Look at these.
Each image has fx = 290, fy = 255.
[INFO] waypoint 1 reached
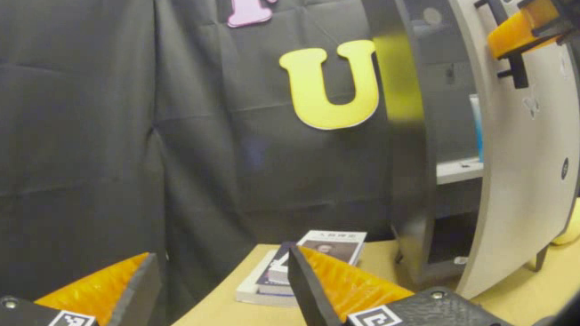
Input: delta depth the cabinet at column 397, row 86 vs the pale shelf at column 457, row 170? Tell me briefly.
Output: by 10.8 cm
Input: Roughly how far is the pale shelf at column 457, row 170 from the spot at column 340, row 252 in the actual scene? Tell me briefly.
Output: Estimated: 34.6 cm.
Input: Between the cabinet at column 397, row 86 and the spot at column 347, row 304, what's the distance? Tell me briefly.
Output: About 53.9 cm apart.
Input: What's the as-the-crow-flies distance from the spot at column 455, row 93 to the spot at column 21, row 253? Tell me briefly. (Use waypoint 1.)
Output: 119.7 cm
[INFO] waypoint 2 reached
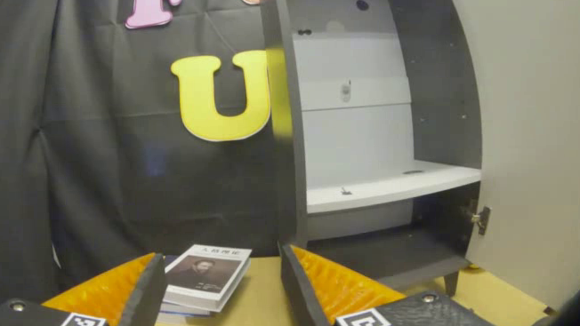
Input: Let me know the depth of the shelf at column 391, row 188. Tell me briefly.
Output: 44.6 cm, roughly.
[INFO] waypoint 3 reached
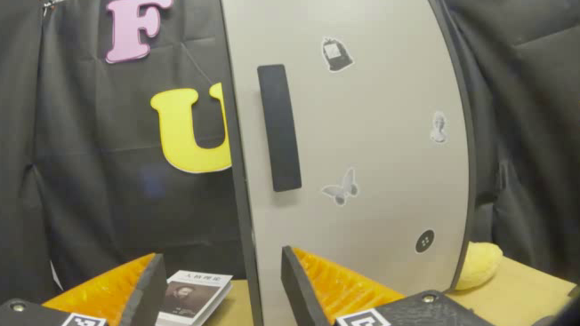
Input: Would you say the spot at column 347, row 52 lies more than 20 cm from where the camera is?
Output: Yes
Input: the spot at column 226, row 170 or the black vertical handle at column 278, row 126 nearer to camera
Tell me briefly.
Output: Should be the black vertical handle at column 278, row 126.
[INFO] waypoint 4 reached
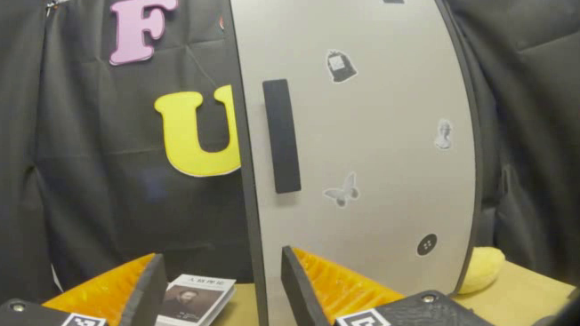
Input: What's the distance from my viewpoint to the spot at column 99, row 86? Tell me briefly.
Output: Somewhere near 80.9 cm.
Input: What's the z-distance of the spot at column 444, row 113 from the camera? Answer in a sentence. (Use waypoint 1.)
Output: It's 66.7 cm away.
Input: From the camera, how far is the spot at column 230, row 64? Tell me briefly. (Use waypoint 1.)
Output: Roughly 96.1 cm.
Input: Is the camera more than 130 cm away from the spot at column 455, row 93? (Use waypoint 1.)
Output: No
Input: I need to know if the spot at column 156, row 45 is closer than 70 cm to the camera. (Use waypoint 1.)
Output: No
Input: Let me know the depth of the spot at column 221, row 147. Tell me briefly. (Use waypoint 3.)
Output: Somewhere near 87.1 cm.
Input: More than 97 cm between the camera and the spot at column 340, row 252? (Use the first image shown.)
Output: No
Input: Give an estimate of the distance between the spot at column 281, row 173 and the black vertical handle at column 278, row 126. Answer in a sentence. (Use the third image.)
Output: The distance is about 6.6 cm.
